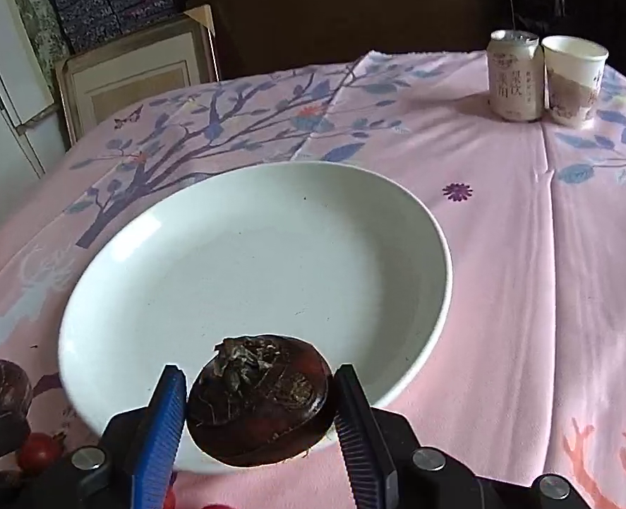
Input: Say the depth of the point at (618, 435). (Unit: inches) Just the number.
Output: 6.6
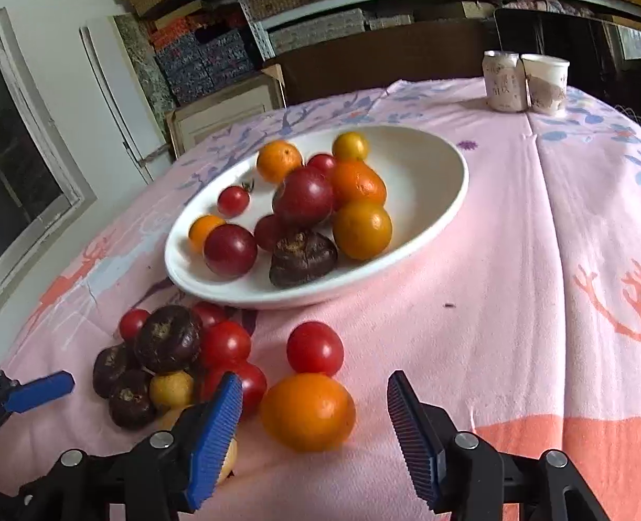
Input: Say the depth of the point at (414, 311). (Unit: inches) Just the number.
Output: 6.8
